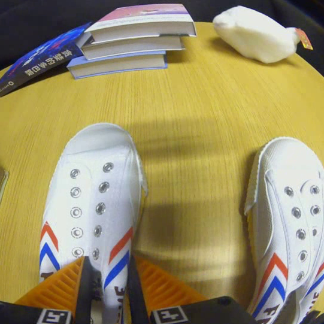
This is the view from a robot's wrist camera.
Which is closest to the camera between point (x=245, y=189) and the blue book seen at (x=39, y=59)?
Point (x=245, y=189) is nearer.
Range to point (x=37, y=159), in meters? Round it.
I'd say 0.22 m.
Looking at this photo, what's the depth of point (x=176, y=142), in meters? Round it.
Point (x=176, y=142) sits about 0.21 m away.
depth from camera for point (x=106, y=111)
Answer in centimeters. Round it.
Looks like 26 cm.
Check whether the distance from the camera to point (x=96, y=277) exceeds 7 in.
nope
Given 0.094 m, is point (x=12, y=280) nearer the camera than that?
nope
